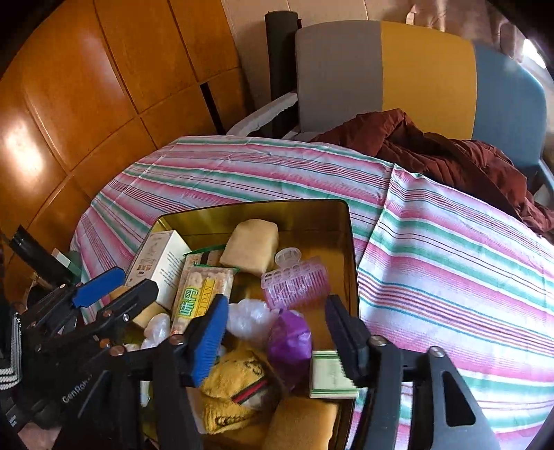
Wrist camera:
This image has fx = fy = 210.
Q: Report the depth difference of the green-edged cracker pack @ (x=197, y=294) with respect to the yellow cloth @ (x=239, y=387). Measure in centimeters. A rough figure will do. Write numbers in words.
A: Eight centimetres.
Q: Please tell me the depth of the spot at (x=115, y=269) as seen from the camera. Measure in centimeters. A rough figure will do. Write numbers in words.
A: Fifteen centimetres.
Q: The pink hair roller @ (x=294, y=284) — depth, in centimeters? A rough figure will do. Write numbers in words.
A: Nineteen centimetres.
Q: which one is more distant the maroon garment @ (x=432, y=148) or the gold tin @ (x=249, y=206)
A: The maroon garment.
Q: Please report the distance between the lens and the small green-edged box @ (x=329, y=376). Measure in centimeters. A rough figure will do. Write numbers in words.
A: Eleven centimetres.
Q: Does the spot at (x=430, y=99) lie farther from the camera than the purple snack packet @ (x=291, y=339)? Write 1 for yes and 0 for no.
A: 1
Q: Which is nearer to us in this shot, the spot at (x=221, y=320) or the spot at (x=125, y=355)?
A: The spot at (x=125, y=355).
